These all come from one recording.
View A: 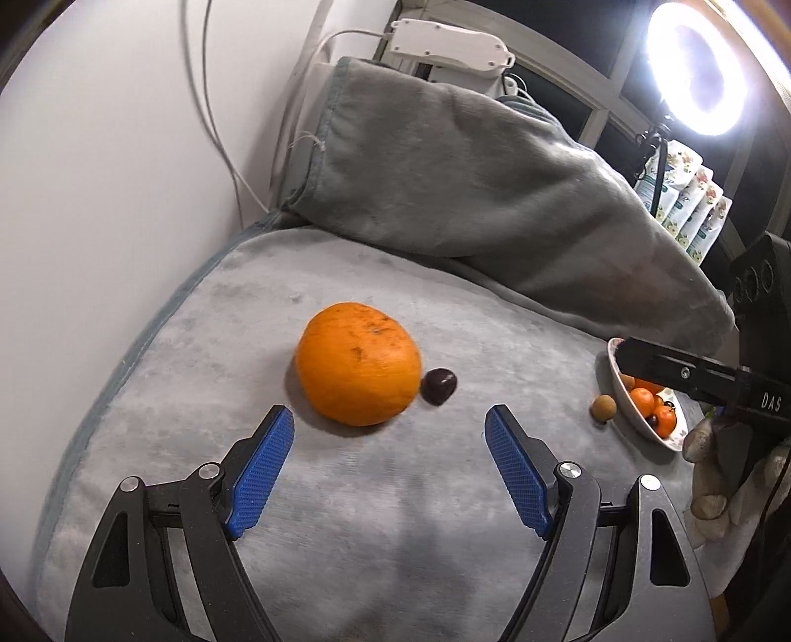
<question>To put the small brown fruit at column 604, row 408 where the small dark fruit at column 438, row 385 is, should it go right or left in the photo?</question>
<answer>left</answer>
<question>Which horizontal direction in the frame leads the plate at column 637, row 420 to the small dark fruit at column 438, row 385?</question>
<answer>left</answer>
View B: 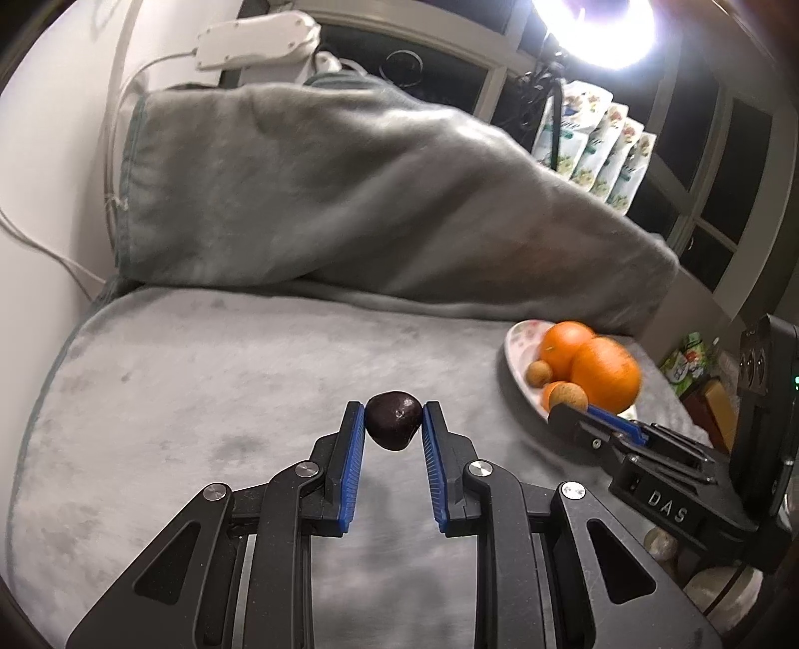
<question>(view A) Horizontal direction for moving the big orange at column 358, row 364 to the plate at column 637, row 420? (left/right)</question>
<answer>right</answer>
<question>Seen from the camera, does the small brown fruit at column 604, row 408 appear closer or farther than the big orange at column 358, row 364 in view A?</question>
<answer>farther</answer>
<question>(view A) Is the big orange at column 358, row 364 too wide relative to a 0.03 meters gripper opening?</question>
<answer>yes</answer>
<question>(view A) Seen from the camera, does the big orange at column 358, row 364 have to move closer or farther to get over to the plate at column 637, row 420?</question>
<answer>farther</answer>
